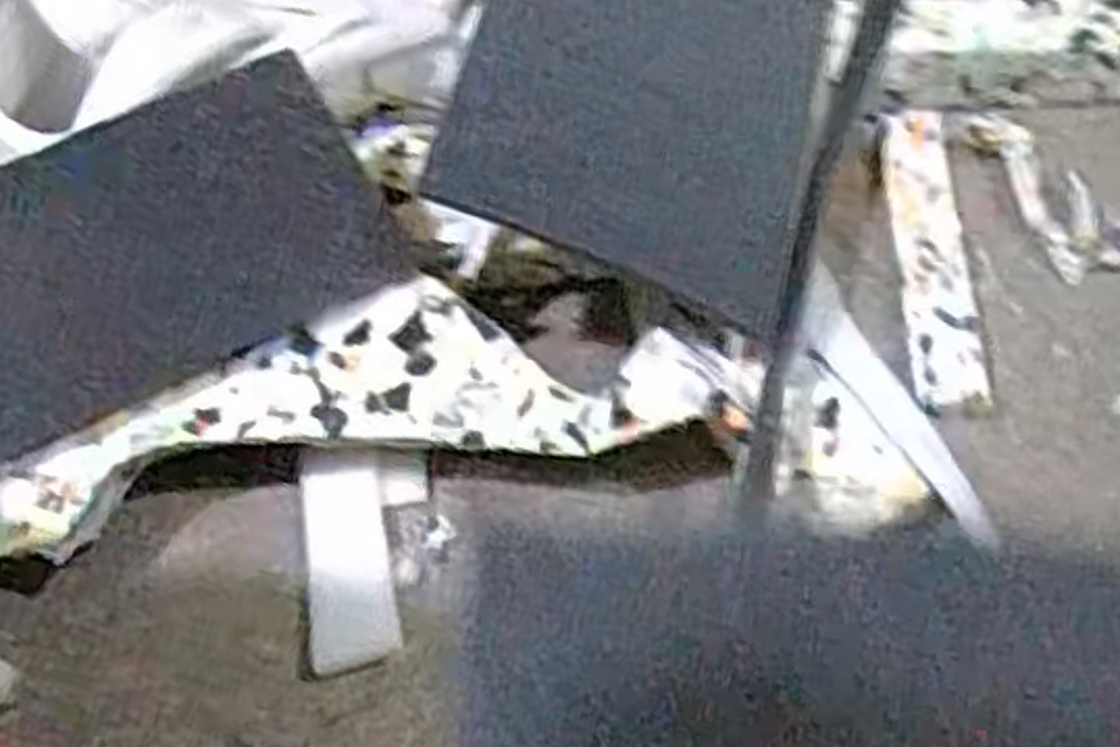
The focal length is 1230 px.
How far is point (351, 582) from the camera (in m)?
0.563
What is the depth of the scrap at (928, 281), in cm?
62.2
